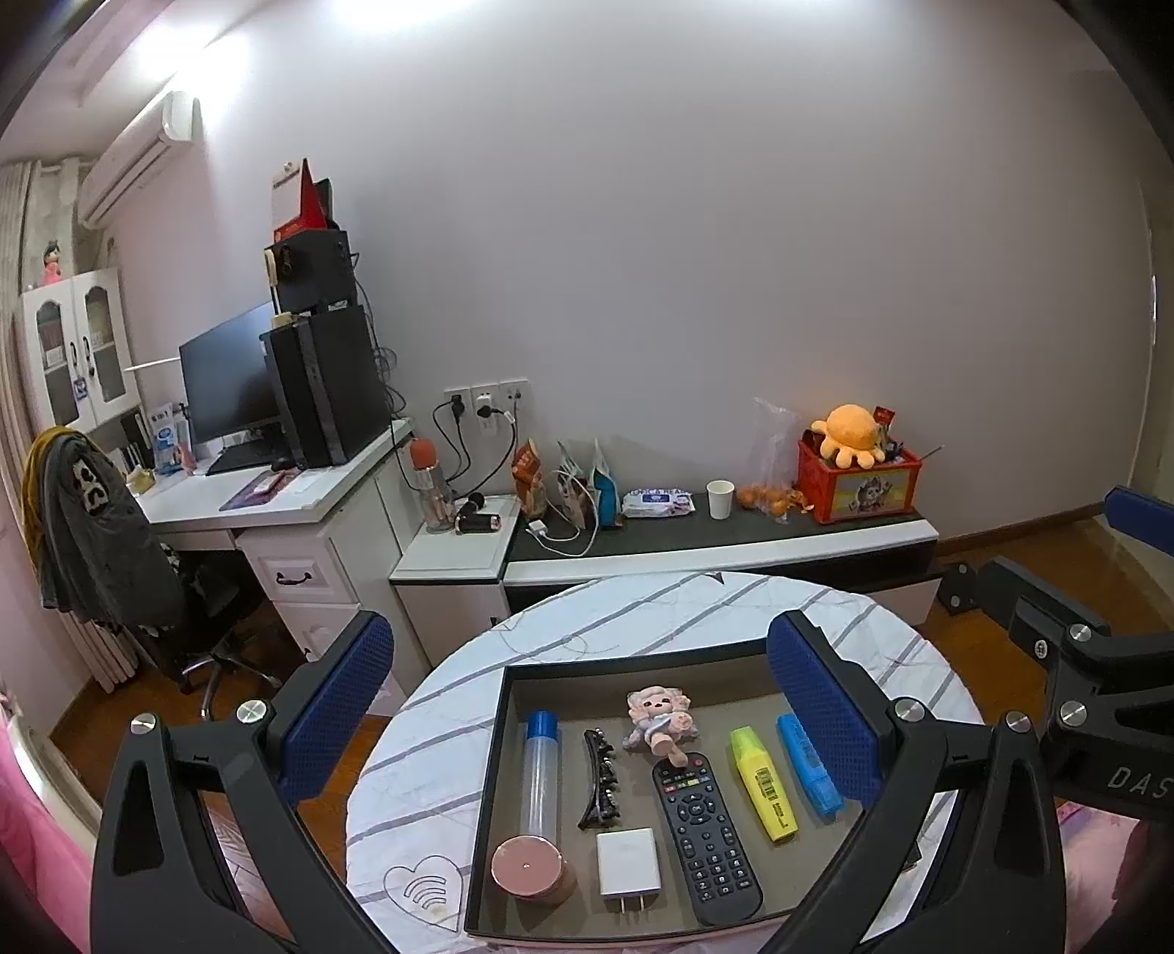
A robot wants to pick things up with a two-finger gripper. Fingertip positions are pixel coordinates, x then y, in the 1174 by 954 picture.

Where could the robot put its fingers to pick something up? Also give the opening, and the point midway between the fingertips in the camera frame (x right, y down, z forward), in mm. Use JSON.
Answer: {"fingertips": [[583, 778], [627, 773]], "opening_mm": 35, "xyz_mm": [23, 229, 301]}

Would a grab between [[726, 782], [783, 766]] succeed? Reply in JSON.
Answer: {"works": true}

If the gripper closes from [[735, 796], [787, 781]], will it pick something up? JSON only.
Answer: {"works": true}

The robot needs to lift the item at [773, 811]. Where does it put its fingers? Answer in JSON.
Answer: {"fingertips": [[731, 795], [787, 775]]}

